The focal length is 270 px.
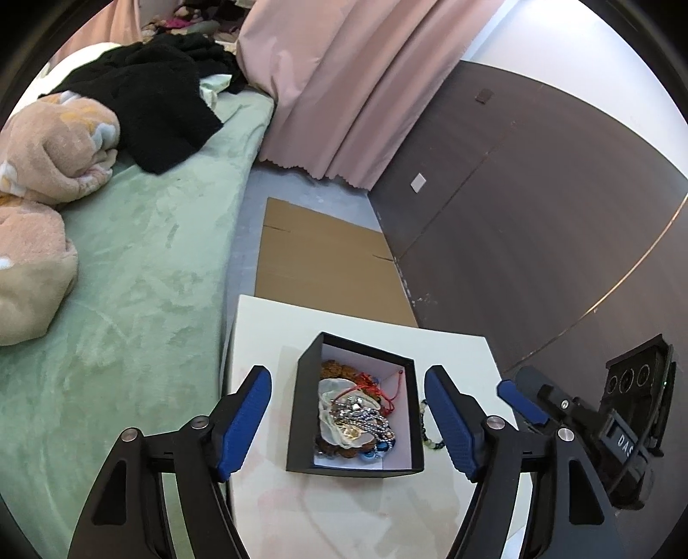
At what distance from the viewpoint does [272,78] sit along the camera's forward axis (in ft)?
2.787

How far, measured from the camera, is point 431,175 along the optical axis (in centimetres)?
118.0

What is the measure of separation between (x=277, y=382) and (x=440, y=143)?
4.524 ft

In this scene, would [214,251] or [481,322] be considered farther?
[481,322]

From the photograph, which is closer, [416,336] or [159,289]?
[159,289]

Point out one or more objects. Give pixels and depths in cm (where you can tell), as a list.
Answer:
- peach blanket [47,151]
- dark wall [538,215]: 67.3 cm
- white table [275,327]: 27.4 cm
- black jewelry box [301,413]: 19.8 cm
- red cord [388,410]
- green bed [129,267]: 21.7 cm

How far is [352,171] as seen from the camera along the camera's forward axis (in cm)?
151.1

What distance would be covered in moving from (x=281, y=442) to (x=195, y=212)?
0.316 metres

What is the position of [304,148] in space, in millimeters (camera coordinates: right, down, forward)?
(-230, -826, 1276)

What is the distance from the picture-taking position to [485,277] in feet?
2.792

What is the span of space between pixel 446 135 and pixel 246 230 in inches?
42.61

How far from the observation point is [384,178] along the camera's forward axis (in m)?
1.564

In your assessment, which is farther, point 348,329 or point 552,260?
point 552,260

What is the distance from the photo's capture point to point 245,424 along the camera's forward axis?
8.0 cm

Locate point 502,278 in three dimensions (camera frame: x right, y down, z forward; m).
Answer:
(0.532, -0.069, 0.787)

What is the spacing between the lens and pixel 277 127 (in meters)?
1.058

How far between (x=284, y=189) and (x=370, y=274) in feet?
2.148

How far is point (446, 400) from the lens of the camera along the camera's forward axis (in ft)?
0.287
